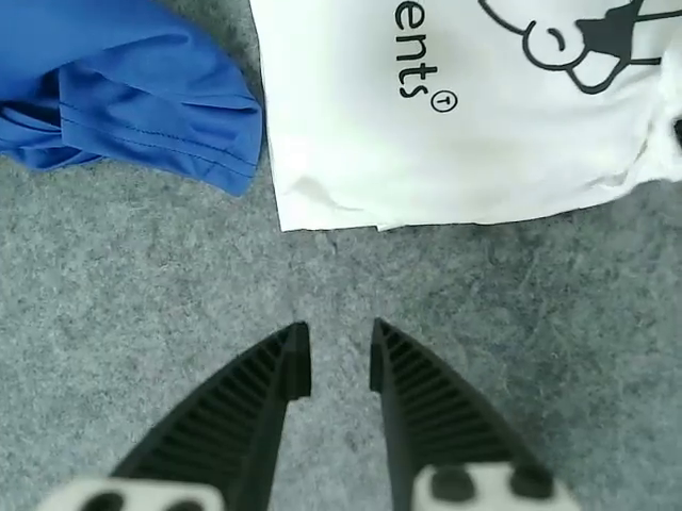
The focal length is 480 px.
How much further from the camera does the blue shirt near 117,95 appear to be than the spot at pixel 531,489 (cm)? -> 15.2 cm
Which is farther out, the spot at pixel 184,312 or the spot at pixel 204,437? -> the spot at pixel 184,312
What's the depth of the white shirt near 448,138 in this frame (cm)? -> 23.5 cm
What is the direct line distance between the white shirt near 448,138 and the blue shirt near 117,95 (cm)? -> 15.8 cm
